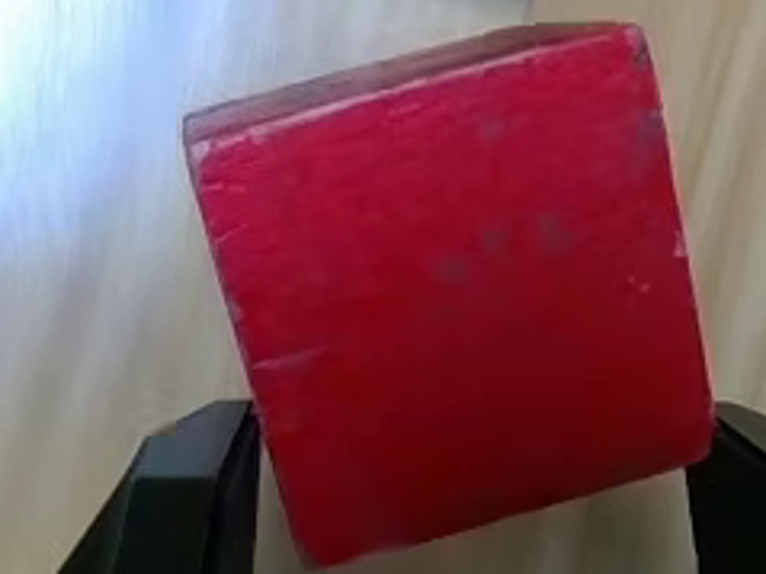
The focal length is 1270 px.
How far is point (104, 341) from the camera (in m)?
0.159
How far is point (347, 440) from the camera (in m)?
0.113
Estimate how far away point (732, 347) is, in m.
0.169
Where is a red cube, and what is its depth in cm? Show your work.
Pixel: (459, 287)
Endpoints: (239, 346), (685, 227)
Span in pixels = sqrt((685 - 239)^2 + (346 - 227)^2) = 462 px
Real span ≈ 4.0 cm
Depth = focal length * real span / span in pixels = 1270 * 4.0 / 462 = 11.0 cm
